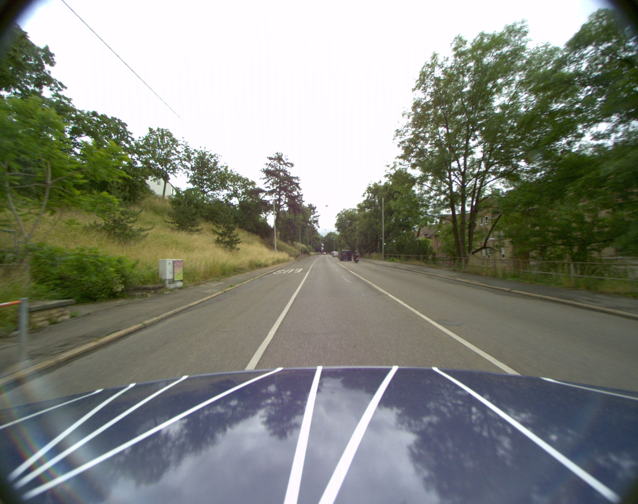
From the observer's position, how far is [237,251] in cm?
2344

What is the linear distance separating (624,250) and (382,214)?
102ft

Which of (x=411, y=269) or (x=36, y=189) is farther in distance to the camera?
(x=411, y=269)

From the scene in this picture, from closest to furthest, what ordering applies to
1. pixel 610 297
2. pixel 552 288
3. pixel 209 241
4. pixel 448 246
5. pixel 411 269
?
pixel 610 297
pixel 552 288
pixel 411 269
pixel 209 241
pixel 448 246

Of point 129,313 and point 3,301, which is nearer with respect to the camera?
point 3,301

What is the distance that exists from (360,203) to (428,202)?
28.7 meters

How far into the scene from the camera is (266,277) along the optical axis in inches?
631

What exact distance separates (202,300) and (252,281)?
17.3 feet

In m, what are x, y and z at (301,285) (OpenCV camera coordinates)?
(-0.93, 1.58, 11.29)

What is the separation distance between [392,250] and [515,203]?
1990cm

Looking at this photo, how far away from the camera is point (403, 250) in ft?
98.0

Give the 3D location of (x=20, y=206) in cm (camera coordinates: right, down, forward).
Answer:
(-865, -137, 646)

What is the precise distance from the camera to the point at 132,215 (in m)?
14.3

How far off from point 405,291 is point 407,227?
26.8 meters

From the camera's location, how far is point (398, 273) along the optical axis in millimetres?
15257

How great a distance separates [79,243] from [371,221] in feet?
116

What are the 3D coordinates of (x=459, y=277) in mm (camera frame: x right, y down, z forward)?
(7292, 1232, 11758)

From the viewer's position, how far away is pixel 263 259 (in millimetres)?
23530

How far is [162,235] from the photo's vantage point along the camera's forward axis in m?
19.2

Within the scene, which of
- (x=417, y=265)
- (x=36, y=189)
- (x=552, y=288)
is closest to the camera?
(x=36, y=189)

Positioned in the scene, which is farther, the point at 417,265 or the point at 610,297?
the point at 417,265

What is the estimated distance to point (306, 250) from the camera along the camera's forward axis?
73.4 metres

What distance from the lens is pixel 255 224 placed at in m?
46.0
